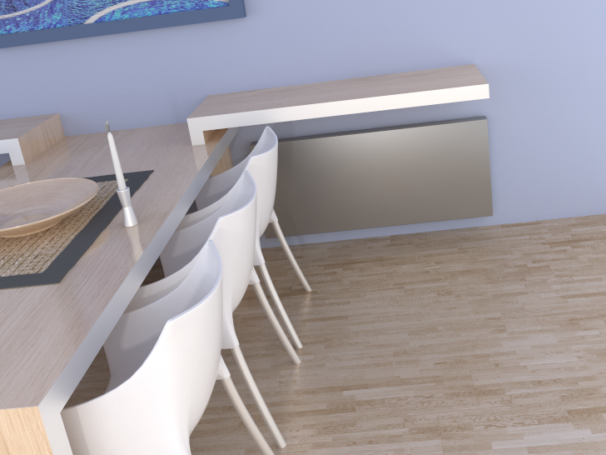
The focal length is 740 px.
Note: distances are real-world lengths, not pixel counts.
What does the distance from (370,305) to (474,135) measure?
100 centimetres

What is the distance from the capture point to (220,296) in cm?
181

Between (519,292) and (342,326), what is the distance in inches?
29.9

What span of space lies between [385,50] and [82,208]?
64.2 inches

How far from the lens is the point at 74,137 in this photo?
3715mm

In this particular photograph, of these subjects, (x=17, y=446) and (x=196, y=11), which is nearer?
(x=17, y=446)

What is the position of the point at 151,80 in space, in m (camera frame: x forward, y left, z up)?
(3.63, 0.74, 0.72)

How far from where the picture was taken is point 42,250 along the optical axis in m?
2.31

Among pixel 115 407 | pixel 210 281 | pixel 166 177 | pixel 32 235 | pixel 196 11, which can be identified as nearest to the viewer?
pixel 115 407

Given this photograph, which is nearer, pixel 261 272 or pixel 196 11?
pixel 261 272

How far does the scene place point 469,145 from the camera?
3532mm

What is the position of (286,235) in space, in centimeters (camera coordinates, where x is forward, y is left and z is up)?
(380, 8, -4)

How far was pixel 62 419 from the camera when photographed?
63.1 inches

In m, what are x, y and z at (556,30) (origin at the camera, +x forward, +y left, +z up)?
(3.37, -1.18, 0.92)

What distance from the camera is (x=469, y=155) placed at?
355cm

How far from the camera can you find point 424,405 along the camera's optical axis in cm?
249

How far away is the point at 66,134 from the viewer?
12.4 ft

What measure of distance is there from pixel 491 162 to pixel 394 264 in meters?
0.72

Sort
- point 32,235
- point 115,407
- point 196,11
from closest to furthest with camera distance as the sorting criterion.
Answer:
point 115,407, point 32,235, point 196,11

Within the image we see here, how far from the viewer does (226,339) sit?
2.29m

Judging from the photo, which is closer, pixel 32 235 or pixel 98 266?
pixel 98 266

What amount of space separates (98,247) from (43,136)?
1.50 m

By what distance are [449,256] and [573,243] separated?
0.58 metres
